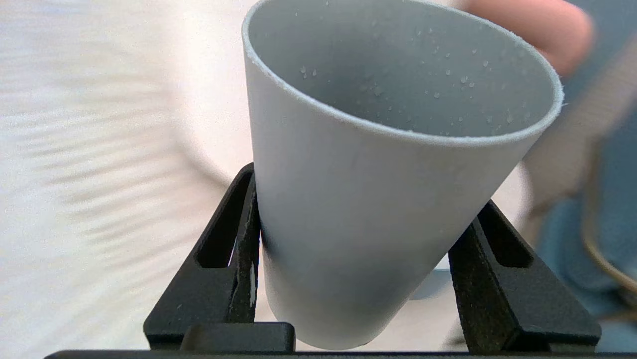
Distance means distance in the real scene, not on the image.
Q1. Between pixel (x=103, y=229) and pixel (x=348, y=17), how far is it? No need to be exact. Tell me briefly.
A1. 24 centimetres or so.

Q2. Checking: how far is pixel (x=122, y=338) from the cup at (x=377, y=199)? No need to be exact. Tell me briefly.
A2. ~21 centimetres

Q3. Check whether the cup at (x=377, y=199) lies at a greater depth than pixel (x=582, y=237).
A3. No

Q4. For this photo, is pixel (x=103, y=229) or pixel (x=348, y=17) closer to the camera? Answer in a sentence.
A4. Pixel (x=348, y=17) is closest.

Q5. Find the real distance, not the image one, between pixel (x=413, y=109) and pixel (x=342, y=287). No need to be exact. Answer in a sentence.
A5. That's roughly 7 centimetres.

